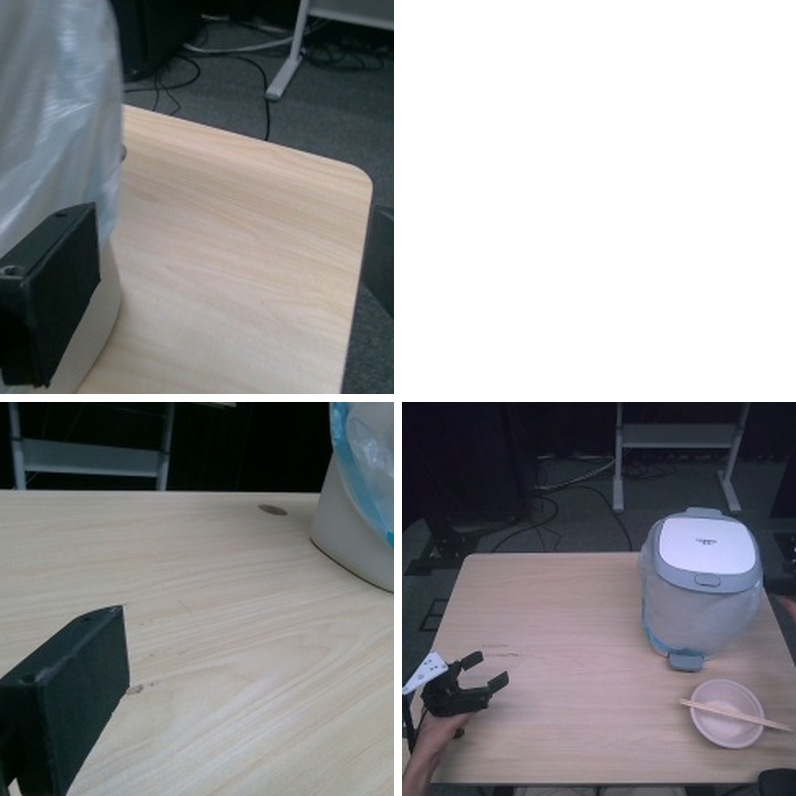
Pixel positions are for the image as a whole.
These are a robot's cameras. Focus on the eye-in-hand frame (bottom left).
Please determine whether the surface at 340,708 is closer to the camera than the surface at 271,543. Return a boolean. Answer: True
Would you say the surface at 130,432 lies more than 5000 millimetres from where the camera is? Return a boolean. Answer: False
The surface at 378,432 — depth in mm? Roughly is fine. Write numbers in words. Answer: Three hundred twenty millimetres
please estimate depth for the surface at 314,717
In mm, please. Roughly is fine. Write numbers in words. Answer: Two hundred ten millimetres
